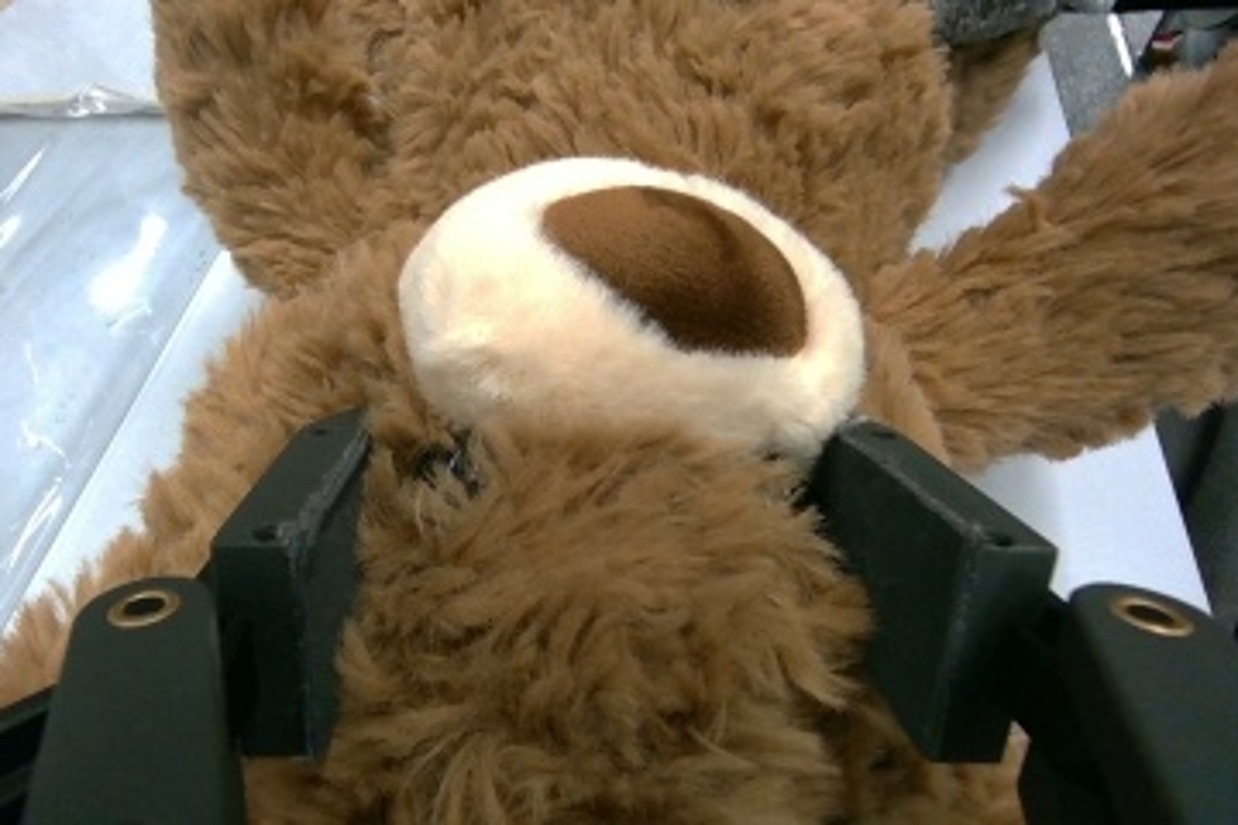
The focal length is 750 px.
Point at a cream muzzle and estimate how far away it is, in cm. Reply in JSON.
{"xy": [620, 293], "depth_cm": 8.8}
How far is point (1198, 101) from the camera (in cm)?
11.5
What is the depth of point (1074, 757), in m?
0.063
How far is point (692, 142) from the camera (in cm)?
15.2
